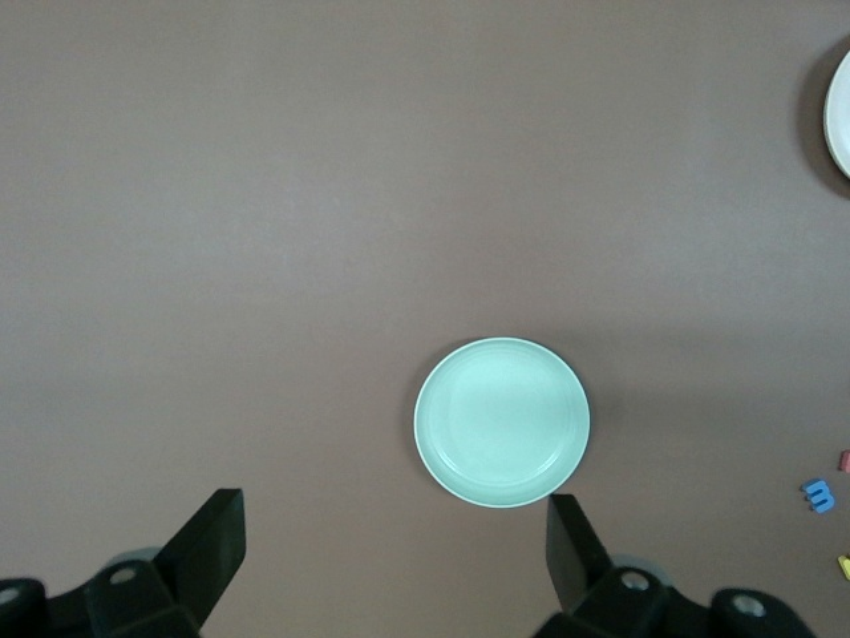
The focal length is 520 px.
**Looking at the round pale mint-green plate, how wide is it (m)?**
0.198

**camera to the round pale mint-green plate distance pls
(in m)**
0.605

